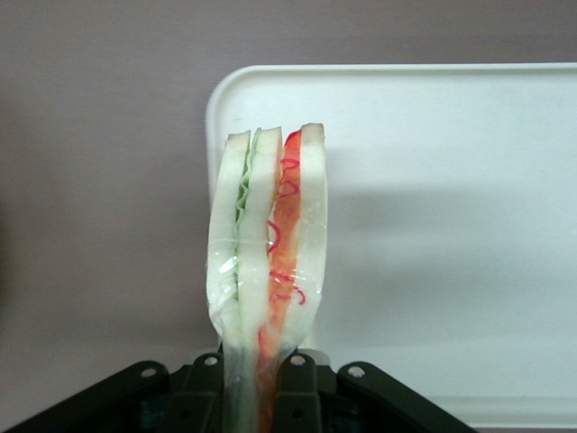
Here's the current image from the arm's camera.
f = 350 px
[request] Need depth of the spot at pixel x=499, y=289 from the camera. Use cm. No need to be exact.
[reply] Somewhere near 26 centimeters.
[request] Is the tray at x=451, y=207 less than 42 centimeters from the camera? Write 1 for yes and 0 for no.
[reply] 1
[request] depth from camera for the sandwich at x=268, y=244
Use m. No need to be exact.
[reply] 0.13 meters, roughly.
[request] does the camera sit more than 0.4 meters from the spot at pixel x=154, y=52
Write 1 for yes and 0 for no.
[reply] 0
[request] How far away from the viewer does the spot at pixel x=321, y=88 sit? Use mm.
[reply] About 229 millimeters from the camera.
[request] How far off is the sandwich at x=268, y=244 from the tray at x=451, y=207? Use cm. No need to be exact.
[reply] Somewhere around 17 centimeters.
